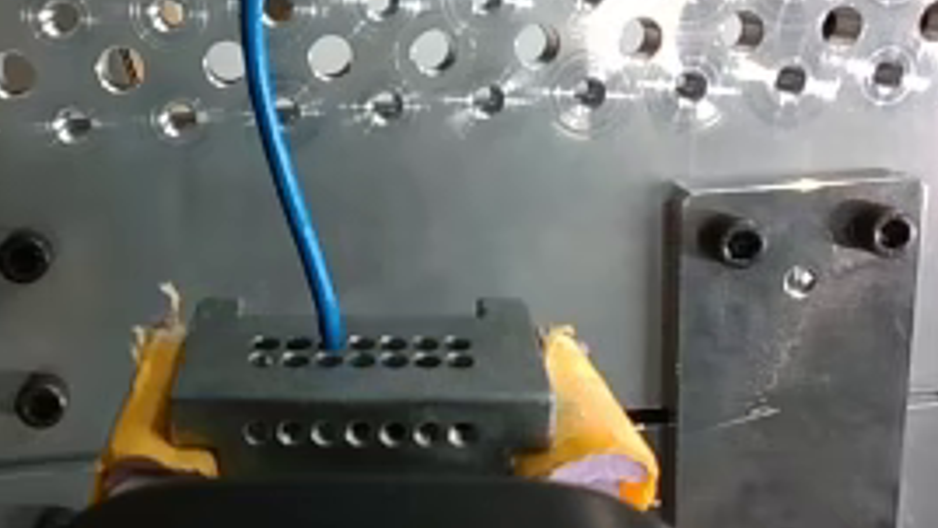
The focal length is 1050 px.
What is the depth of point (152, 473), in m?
0.113
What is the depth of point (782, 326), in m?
0.217
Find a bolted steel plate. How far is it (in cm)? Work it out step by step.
Pixel: (799, 354)
Edges: (664, 391), (905, 394)
Span in pixels = sqrt((905 - 664)^2 + (394 - 391)^2) = 241 px
Real span: about 5.1 cm
Depth = focal length * real span / span in pixels = 1050 * 5.1 / 241 = 22.2 cm
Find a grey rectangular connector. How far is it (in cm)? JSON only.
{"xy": [369, 382], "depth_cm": 11.4}
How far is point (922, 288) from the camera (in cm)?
22.3
